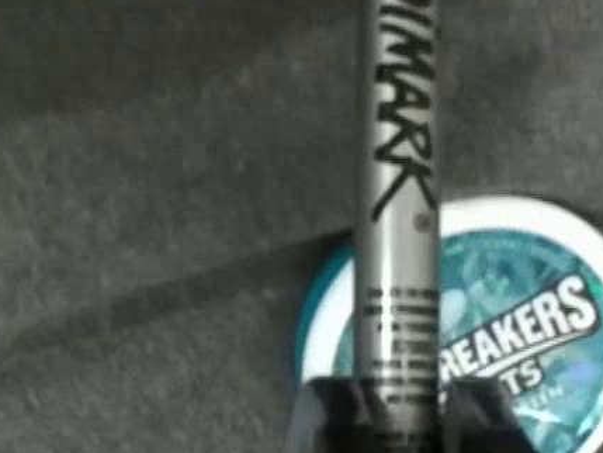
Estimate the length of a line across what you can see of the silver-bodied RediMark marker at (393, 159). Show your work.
Real size ≈ 1.2 cm
Endpoints: (361, 159), (434, 160)
Size in pixels = √((434 - 361)² + (160 - 159)²) = 73 px
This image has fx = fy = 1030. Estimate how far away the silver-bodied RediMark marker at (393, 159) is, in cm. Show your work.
Distance = focal length × real size / size in pixels = 1030 × 1.2 / 73 = 16.9 cm
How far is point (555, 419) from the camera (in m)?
0.239
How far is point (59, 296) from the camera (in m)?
0.234
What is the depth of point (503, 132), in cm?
23.1
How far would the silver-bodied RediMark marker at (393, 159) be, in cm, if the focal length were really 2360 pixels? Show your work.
Distance = focal length × real size / size in pixels = 2360 × 1.2 / 73 = 38.8 cm
